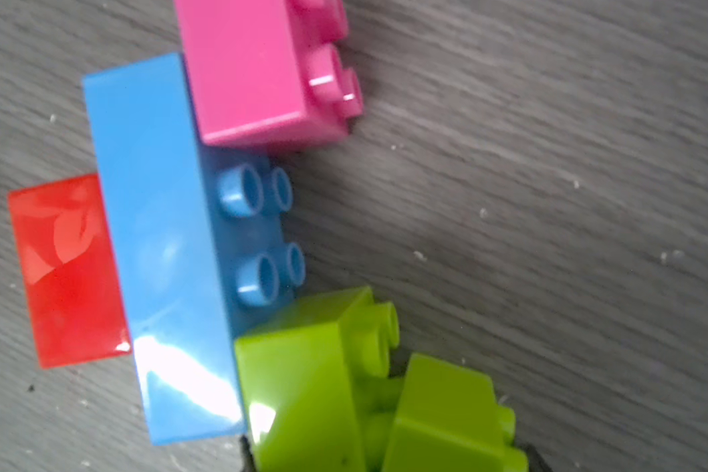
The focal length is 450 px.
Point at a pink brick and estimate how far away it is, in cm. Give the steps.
Location: (243, 33)
Opposite edges: (184, 54), (347, 22)
Span in the image = sqrt((347 - 184)^2 + (54 - 22)^2) = 166 px
True span ≈ 3.0 cm
Depth = focal length * true span / span in the image = 450 * 3.0 / 166 = 8.1 cm
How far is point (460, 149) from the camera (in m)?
0.10
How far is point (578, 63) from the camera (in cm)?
9.7
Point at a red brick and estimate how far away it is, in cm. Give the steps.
Location: (69, 269)
Opposite edges: (52, 183), (86, 362)
Span in the image = sqrt((86 - 52)^2 + (362 - 183)^2) = 182 px
True span ≈ 3.8 cm
Depth = focal length * true span / span in the image = 450 * 3.8 / 182 = 9.4 cm
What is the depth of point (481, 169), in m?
0.10
